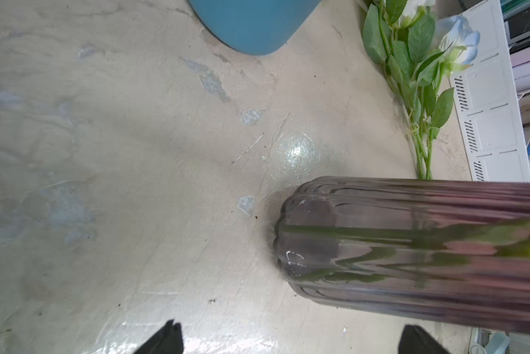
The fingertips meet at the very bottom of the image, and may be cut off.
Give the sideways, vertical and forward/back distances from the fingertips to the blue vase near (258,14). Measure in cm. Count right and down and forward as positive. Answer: (-2.4, -11.6, 13.5)
